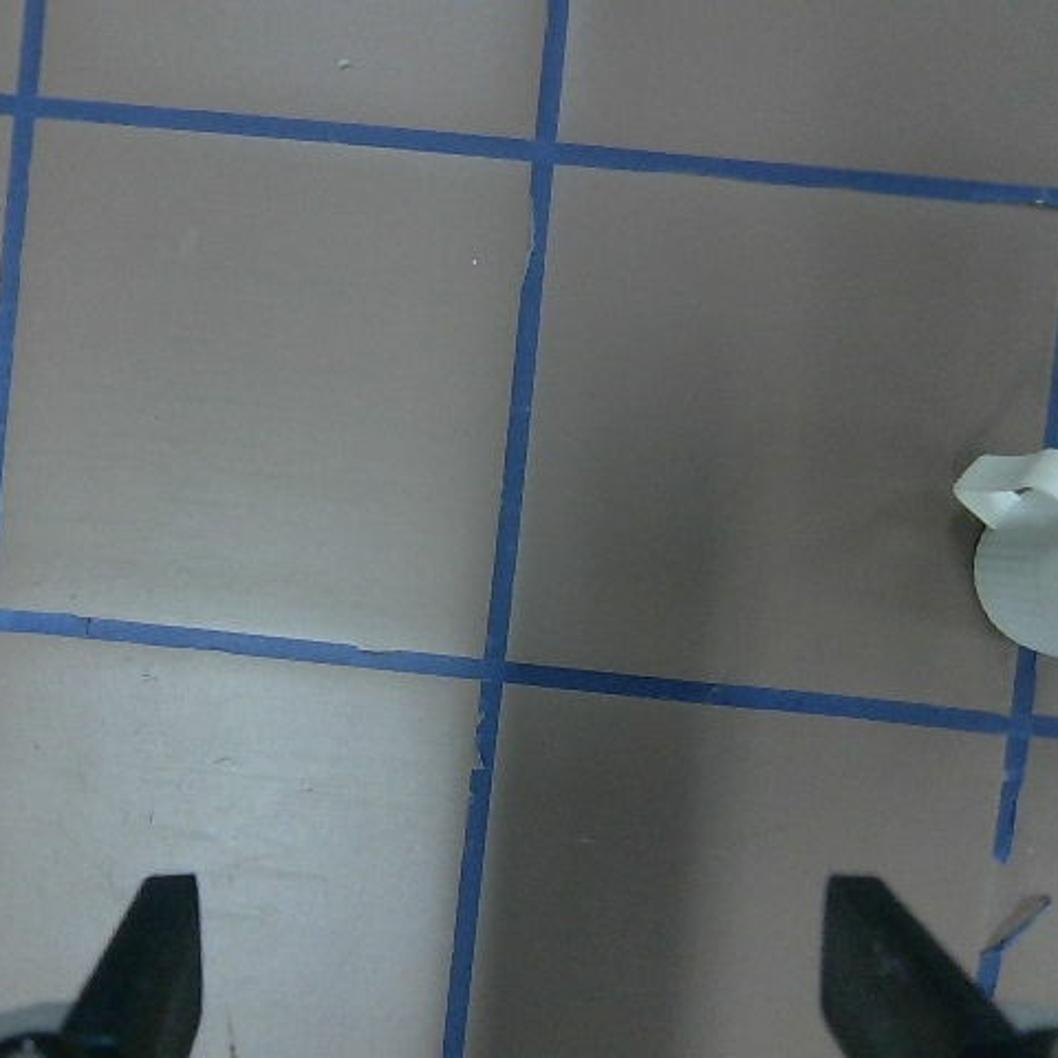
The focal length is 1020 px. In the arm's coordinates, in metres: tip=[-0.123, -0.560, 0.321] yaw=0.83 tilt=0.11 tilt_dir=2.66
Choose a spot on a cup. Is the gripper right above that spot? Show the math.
Cup: pixel (1048, 571)
Going straight down, the gripper lands at: (471, 657)
Offset right in the picture ≈ 0.223 m
Offset up in the picture ≈ 0.039 m
Picture right, in the arm's axes = (cos(yaw), sin(yaw)) = (cos(0.83), sin(0.83)) = (0.675, 0.738)
Picture up, in the arm's axes = (-sin(yaw), cos(yaw)) = (-0.738, 0.675)
Move = offset right * picture right + offset up * picture up = 0.223 * (0.675, 0.738) + 0.039 * (-0.738, 0.675) = (0.122, 0.191) m
Target = tip + move = (-0.123, -0.560) + (0.122, 0.191) = (-0.001, -0.369) m
Distance to move = sqrt(0.122^2 + 0.191^2) = 0.227 m
Lined up (within 0.02 m)? 0.227 >= 0.02, so no
